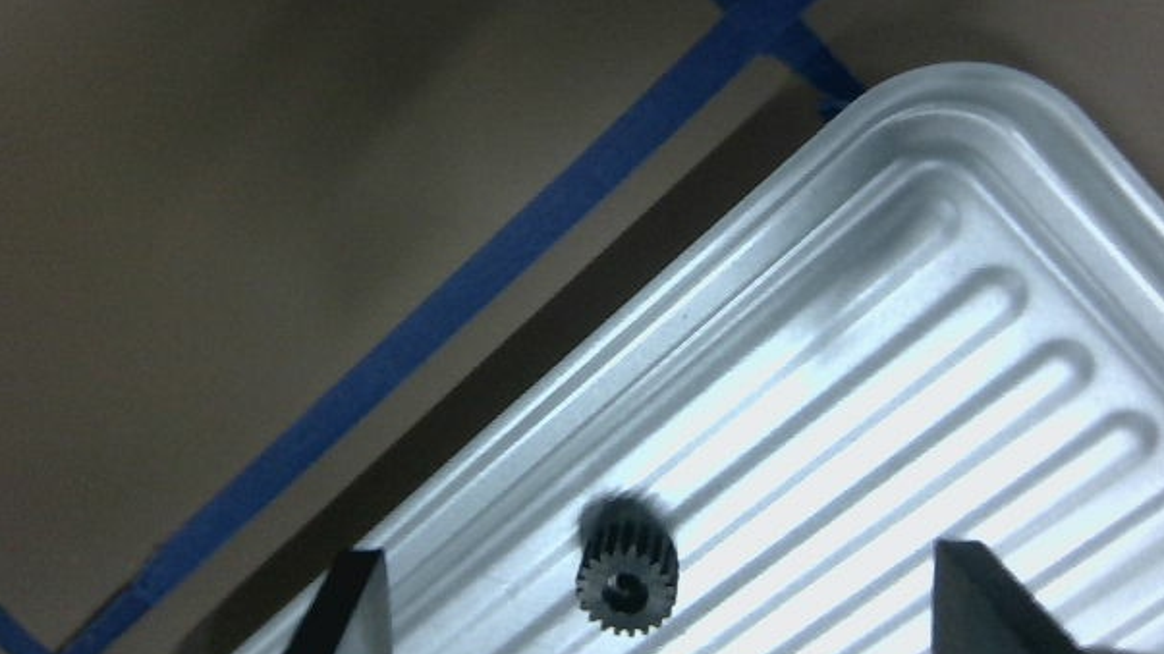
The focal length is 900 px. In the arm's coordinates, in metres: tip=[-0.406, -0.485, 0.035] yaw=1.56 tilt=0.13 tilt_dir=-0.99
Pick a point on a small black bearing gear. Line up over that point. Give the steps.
Small black bearing gear: pixel (630, 562)
Where the gripper would land: (661, 477)
Gap right in the picture ≈ -0.007 m
Gap up in the picture ≈ -0.013 m
Picture right, in the arm's axes = (cos(yaw), sin(yaw)) = (cos(1.56), sin(1.56)) = (0.011, 1.000)
Picture up, in the arm's axes = (-sin(yaw), cos(yaw)) = (-1.000, 0.011)
Move = gap right * picture right + gap up * picture up = -0.007 * (0.011, 1.000) + (-0.013) * (-1.000, 0.011) = (0.013, -0.007) m
Goal = tip + move = (-0.406, -0.485) + (0.013, -0.007) = (-0.393, -0.492) m
Length of the move = sqrt(0.013^2 + (-0.007)^2) = 0.015 m
Lined up before the move (within 0.02 m)? 0.015 < 0.02, so yes
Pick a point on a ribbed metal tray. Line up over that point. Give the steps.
Ribbed metal tray: pixel (929, 338)
Where the gripper would land: (661, 477)
Gap right in the picture ≈ 0.054 m
Gap up in the picture ≈ 0.033 m
Picture right, in the arm's axes = (cos(yaw), sin(yaw)) = (cos(1.56), sin(1.56)) = (0.011, 1.000)
Picture up, in the arm's axes = (-sin(yaw), cos(yaw)) = (-1.000, 0.011)
Move = gap right * picture right + gap up * picture up = 0.054 * (0.011, 1.000) + 0.033 * (-1.000, 0.011) = (-0.032, 0.054) m
Goal = tip + move = (-0.406, -0.485) + (-0.032, 0.054) = (-0.438, -0.431) m
Length of the move = sqrt((-0.032)^2 + 0.054^2) = 0.063 m
Lined up before the move (within 0.02 m)? 0.063 >= 0.02, so no
